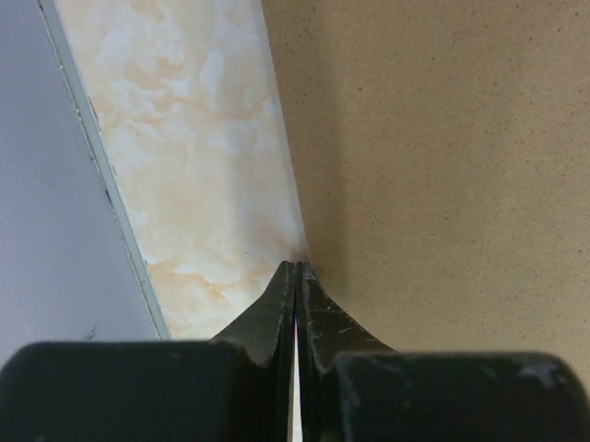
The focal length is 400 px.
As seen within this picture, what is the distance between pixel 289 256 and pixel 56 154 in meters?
0.142

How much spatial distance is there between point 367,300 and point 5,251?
0.544ft

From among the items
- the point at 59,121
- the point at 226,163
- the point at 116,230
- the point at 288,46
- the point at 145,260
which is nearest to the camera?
the point at 288,46

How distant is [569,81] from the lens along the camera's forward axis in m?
0.099

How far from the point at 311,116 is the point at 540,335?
0.106 meters

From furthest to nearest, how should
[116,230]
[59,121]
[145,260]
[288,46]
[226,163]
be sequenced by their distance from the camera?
1. [116,230]
2. [59,121]
3. [145,260]
4. [226,163]
5. [288,46]

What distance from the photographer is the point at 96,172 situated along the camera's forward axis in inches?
9.10

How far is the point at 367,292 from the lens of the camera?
147 millimetres

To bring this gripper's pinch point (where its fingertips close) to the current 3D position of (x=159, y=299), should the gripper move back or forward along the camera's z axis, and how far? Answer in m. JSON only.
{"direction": "forward", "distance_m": 0.040}

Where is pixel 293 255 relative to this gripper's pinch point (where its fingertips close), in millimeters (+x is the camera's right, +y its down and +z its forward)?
(-2, -6, 1)

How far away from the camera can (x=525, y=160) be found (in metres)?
0.110

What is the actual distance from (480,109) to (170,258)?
13.3 cm

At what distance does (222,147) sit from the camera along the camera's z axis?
0.139 metres

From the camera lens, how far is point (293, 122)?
4.96 inches

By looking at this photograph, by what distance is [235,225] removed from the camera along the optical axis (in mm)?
153

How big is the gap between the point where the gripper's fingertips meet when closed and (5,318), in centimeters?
14.3

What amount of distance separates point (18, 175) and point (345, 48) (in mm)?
166

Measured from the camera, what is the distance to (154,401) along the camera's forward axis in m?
0.031

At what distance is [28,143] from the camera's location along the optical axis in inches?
7.52

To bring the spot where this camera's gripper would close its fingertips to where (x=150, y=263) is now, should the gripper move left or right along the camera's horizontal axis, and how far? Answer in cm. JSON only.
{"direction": "left", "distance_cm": 6.6}

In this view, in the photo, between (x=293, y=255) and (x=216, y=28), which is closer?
(x=216, y=28)

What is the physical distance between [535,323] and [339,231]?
0.072 metres

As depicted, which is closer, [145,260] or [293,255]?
[293,255]

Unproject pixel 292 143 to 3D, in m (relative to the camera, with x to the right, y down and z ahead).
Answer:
(-0.001, -0.025, 0.129)

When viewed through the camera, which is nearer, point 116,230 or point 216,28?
point 216,28

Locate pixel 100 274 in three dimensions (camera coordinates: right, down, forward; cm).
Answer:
(-11.6, 3.2, 23.8)

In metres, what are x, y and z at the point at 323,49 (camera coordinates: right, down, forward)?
(0.008, -0.049, 0.113)
